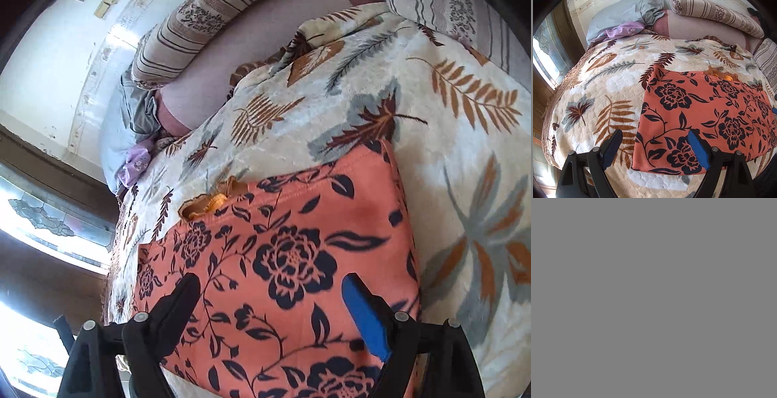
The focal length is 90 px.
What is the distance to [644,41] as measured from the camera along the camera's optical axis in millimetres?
425

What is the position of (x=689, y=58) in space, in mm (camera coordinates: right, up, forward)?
(131, 175, 310)

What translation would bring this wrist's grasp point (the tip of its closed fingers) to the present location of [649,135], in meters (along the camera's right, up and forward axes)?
(-0.008, -0.016, 0.017)

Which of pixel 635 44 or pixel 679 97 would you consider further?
pixel 635 44

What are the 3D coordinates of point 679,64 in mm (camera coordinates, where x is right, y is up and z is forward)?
(86, 141, 297)

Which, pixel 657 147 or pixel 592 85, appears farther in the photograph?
pixel 592 85

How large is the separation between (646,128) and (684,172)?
9.9 cm

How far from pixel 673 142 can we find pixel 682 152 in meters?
0.022

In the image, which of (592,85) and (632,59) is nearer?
(592,85)

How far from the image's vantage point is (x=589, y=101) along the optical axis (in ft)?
0.760

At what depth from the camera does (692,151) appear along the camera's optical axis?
0.433 ft

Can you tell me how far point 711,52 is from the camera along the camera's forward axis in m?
0.346

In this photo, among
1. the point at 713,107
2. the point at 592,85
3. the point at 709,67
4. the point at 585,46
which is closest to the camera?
the point at 713,107

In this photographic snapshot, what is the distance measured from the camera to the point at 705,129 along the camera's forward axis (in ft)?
0.492

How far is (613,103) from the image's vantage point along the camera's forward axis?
0.218 m

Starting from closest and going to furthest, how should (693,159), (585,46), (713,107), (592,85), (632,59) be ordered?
(693,159) < (713,107) < (592,85) < (632,59) < (585,46)

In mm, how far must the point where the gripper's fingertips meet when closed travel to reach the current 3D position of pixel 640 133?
31

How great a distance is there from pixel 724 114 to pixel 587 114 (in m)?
0.340

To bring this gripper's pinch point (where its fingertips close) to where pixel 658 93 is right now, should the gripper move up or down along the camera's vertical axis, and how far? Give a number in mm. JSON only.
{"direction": "up", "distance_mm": 57}

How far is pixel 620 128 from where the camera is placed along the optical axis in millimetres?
182

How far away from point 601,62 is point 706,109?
0.459m

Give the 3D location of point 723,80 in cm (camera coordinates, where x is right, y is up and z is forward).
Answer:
(21.0, 7.4, 22.3)

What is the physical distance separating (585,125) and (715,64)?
487 mm

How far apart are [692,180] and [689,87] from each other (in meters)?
0.207

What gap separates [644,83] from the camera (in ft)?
0.838

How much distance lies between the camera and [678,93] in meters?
0.199

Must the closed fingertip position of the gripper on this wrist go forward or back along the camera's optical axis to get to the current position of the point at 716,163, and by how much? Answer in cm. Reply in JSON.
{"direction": "back", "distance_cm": 8.0}
